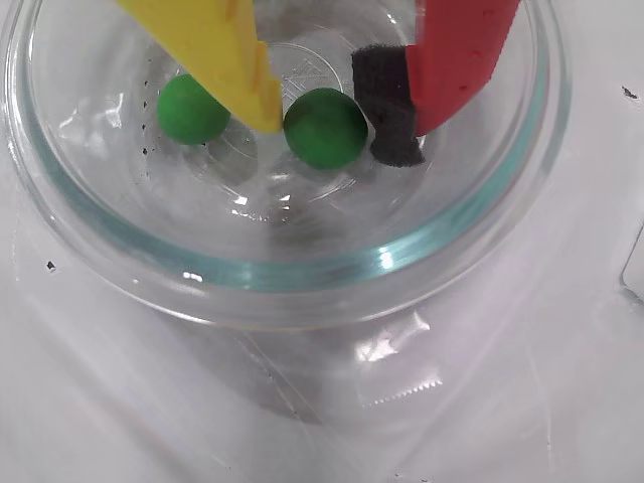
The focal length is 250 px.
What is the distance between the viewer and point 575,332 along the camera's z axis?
0.115 meters

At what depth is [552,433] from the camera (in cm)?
11.3

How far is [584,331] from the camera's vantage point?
0.375 ft

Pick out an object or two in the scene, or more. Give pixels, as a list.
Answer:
- round clear glass dish [302,270]

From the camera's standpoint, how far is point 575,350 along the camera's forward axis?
0.114 metres

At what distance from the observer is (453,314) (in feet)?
0.397

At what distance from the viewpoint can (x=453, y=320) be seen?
0.121m

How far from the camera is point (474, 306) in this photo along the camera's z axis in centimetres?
12.0
